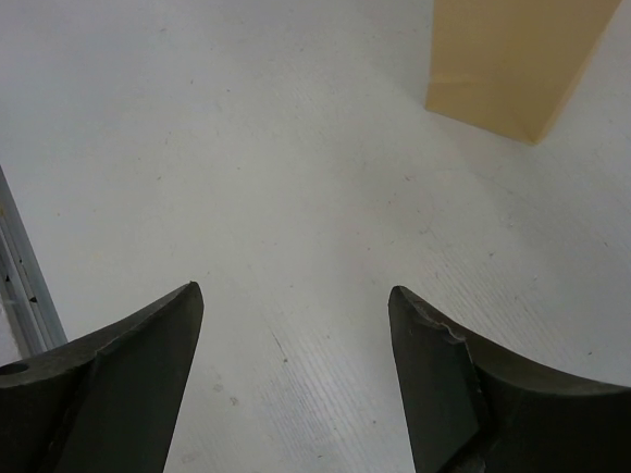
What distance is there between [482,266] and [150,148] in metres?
0.28

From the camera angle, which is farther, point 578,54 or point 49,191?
point 49,191

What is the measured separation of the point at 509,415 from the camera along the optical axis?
0.197 ft

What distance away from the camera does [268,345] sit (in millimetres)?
305

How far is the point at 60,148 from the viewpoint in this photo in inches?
15.43

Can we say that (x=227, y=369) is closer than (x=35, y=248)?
Yes

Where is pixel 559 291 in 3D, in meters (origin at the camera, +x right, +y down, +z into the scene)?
(0.155, 0.035, 0.268)

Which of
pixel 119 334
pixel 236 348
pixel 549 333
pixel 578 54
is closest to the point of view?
pixel 119 334

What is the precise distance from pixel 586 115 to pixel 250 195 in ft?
0.80

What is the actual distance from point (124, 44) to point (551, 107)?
36.7 cm

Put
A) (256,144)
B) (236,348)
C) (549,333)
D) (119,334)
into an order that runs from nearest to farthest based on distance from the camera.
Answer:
(119,334)
(549,333)
(236,348)
(256,144)

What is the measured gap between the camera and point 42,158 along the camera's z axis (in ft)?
1.29

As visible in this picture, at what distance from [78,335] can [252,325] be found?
154 millimetres

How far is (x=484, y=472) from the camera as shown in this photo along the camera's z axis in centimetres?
6.9

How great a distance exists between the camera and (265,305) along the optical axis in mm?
312

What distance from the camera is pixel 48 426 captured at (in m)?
0.06

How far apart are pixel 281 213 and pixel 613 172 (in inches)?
8.90

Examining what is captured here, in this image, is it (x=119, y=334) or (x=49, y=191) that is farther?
(x=49, y=191)

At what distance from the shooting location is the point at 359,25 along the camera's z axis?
345mm

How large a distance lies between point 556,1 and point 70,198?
381 millimetres

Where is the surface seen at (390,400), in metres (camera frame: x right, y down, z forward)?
(0.049, 0.108, 0.277)

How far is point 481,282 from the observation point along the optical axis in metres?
0.28

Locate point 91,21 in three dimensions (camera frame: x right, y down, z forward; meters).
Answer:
(-0.219, -0.211, 0.417)
